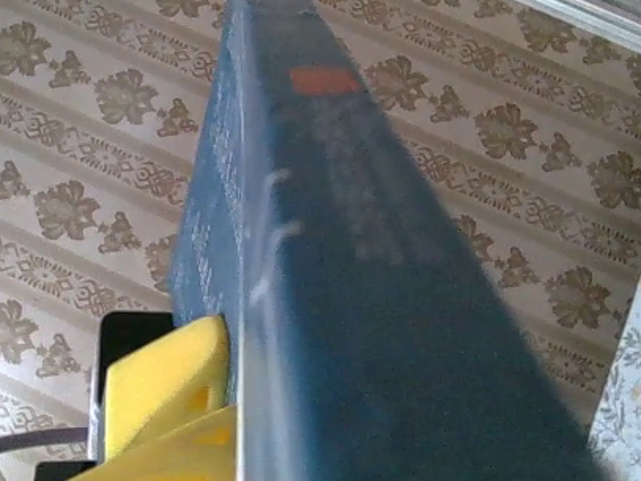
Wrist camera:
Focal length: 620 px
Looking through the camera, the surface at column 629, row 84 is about 28 in away.
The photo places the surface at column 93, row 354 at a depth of 25 in.
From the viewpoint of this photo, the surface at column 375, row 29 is 28 in away.
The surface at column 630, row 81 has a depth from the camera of 28 in.
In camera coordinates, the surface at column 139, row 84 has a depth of 26 in.
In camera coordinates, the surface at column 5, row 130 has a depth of 25 in.
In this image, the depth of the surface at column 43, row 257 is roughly 25 in.
